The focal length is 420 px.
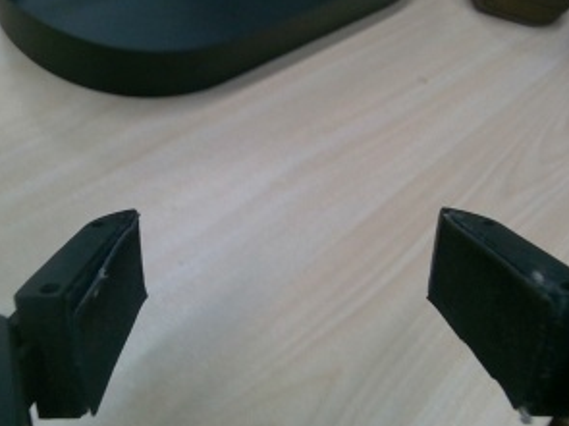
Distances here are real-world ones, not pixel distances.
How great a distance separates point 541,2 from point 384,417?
0.30 m

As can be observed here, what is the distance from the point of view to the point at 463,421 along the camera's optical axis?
0.548 feet

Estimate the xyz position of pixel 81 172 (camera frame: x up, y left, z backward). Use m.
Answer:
(0.017, 0.085, -0.168)

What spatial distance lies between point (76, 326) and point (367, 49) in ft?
0.79

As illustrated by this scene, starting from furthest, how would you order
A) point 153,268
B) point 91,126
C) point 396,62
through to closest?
point 396,62 → point 91,126 → point 153,268

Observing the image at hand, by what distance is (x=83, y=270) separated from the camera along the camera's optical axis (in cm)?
6.9

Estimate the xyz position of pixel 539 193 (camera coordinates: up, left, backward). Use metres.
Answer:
(0.011, -0.138, -0.240)

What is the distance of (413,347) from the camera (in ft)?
0.57

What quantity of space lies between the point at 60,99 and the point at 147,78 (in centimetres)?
4.1

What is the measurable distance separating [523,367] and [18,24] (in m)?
0.21

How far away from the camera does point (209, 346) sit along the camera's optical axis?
15.2cm

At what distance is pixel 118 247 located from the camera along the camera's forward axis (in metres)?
0.08

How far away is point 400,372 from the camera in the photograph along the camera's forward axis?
0.17m

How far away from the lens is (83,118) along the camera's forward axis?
0.591 feet

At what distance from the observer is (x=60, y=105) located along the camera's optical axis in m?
0.18

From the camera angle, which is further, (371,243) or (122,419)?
(371,243)

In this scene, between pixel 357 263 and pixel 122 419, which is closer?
pixel 122 419

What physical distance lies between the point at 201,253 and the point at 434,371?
105mm

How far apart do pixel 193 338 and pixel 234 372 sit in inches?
0.75

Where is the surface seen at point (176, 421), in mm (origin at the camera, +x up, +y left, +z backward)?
(-70, 36, -138)

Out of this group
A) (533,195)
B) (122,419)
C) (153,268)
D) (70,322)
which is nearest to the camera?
(70,322)

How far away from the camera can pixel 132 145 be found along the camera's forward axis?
181 millimetres

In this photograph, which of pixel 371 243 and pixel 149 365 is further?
pixel 371 243
